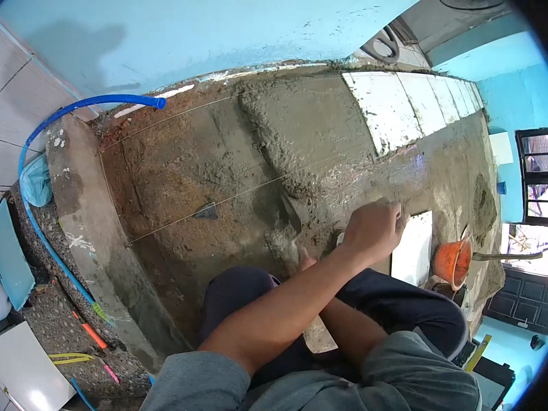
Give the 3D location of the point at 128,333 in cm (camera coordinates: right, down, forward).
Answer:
(-31.9, 29.0, 32.4)

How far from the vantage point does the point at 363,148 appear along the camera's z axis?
2.241 feet

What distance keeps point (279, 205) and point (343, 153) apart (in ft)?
0.90

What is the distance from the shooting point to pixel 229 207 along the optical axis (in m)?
0.60

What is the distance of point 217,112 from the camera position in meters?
0.58

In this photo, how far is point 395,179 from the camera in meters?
0.79

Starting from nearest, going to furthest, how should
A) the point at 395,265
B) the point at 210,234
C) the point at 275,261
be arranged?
the point at 210,234
the point at 275,261
the point at 395,265

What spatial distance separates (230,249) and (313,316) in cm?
37.4

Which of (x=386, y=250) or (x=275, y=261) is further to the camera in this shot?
(x=275, y=261)

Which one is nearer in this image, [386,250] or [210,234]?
[386,250]

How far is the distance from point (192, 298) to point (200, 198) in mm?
304

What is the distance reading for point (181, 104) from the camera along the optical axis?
547 mm

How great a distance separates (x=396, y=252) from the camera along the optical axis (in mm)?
783

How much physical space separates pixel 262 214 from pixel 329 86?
0.50 meters

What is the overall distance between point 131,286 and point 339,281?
0.46 m

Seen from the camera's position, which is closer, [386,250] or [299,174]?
[386,250]

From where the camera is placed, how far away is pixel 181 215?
22.00 inches

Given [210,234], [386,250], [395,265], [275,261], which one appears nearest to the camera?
[386,250]

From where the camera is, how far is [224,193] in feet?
1.95

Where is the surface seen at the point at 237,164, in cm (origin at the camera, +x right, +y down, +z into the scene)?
(-10.7, -12.0, 60.5)

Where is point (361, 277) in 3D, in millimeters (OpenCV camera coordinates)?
(275, 219, 590)

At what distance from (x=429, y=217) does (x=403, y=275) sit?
322 mm

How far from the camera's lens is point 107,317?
30.8cm
